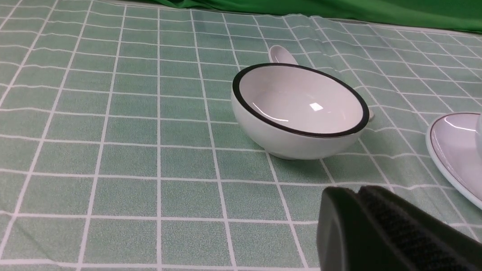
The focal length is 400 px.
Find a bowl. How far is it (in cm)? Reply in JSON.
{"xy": [301, 112], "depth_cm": 37.1}
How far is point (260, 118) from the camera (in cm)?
30.5
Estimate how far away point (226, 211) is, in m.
0.29
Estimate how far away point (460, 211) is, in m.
0.32
